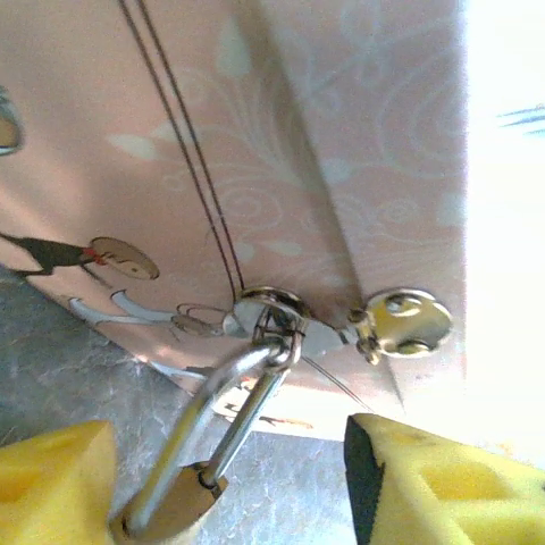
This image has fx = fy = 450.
gripper lateral delta to the clasp seen at (271, 312) (centimeters; count right as positive)	+0.7
Wrist camera up/down from the tool axis toward the clasp seen at (271, 312)	up
